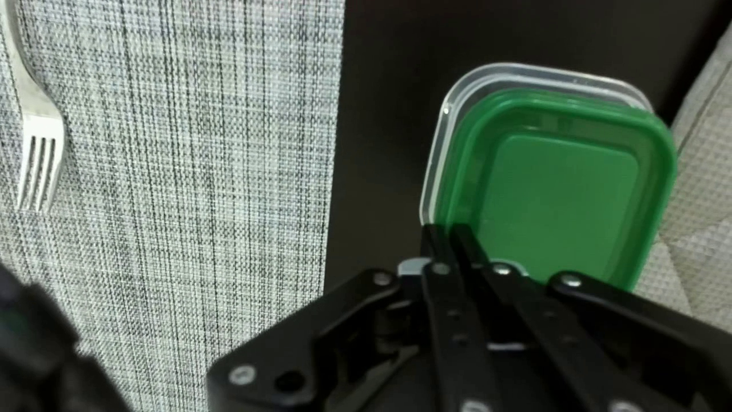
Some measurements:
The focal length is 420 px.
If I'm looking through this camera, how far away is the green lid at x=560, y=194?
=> 16.4 centimetres
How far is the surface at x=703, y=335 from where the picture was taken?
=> 9.8 centimetres
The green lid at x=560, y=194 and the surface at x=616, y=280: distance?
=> 4.7 centimetres
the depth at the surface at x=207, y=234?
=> 24.0 centimetres
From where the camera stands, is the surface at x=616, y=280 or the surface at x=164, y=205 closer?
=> the surface at x=616, y=280
